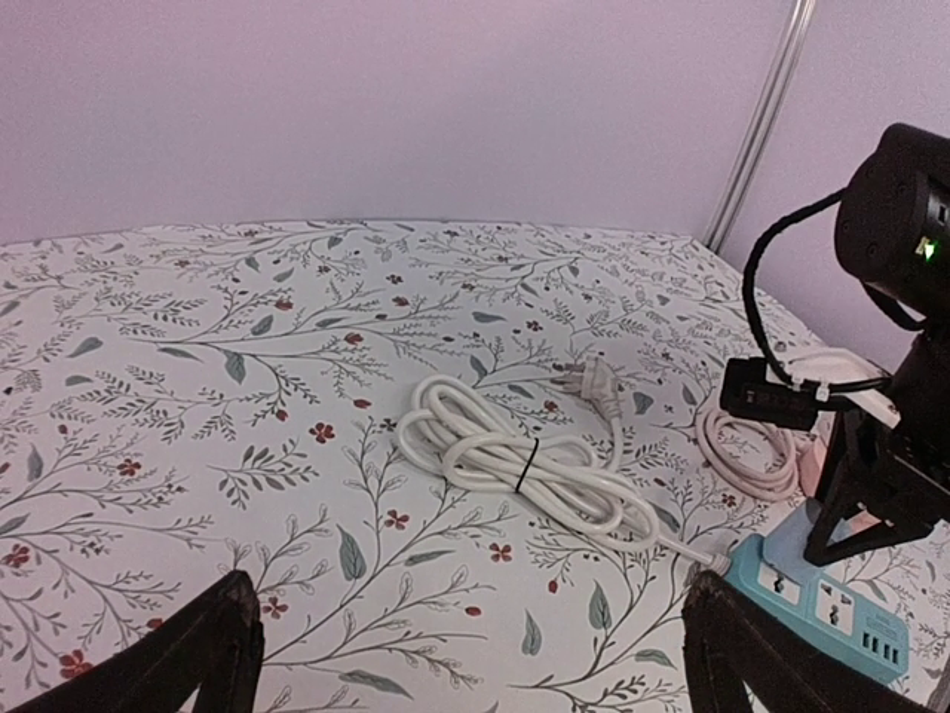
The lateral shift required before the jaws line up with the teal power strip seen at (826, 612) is 22.2 cm to the right.
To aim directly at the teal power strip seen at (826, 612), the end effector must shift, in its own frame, down.
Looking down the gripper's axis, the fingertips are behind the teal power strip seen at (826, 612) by 8.1 cm.
